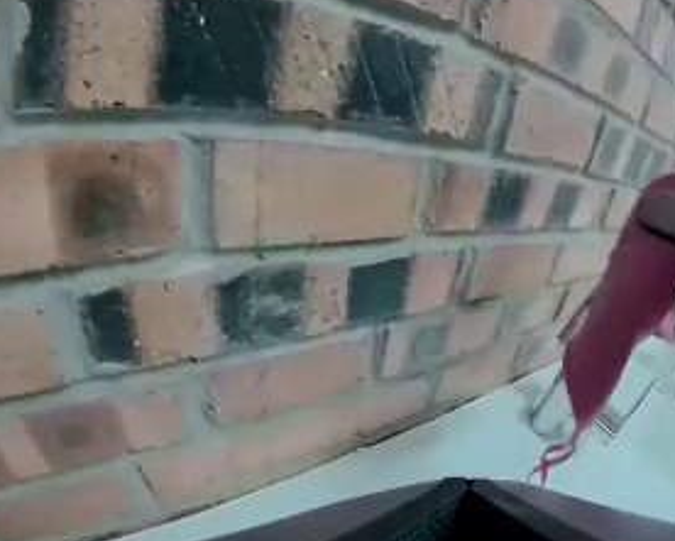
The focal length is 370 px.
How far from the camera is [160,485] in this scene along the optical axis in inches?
8.94

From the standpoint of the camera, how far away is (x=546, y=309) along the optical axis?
35.3cm

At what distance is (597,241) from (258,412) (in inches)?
14.63

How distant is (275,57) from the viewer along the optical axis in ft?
0.488

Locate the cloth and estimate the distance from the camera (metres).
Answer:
[629, 302], 0.167 metres

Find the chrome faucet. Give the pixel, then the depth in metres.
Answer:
(541, 410), 0.364 metres

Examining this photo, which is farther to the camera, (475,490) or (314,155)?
(314,155)

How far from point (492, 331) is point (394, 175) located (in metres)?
0.199

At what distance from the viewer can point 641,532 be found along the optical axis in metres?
0.048

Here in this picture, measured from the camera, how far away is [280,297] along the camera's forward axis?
0.676 feet

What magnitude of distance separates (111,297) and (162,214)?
0.045 metres

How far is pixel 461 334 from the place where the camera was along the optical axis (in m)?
0.298

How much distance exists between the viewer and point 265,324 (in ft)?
0.688

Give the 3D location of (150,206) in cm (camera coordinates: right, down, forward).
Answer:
(-7.8, -2.7, 15.7)

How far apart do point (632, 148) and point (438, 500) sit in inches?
14.91

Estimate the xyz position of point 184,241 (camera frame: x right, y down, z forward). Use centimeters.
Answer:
(-6.8, -1.3, 17.1)

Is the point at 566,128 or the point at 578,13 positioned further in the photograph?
the point at 566,128

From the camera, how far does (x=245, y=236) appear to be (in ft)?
0.598

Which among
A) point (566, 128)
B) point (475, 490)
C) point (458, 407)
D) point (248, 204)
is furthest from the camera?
point (458, 407)
